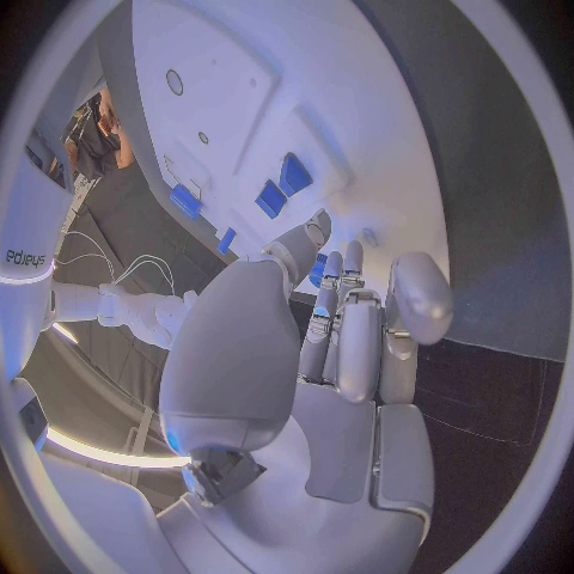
Looking through the camera, the surface at x=292, y=160 is about 10 centimeters away.
The surface at x=159, y=250 is at a depth of 107 centimeters.
The Euclidean distance from the surface at x=292, y=160 to the surface at x=238, y=246 measures 24 centimeters.
Between the surface at x=415, y=220 and the surface at x=199, y=279, the greater distance from the camera belongs to the surface at x=199, y=279.
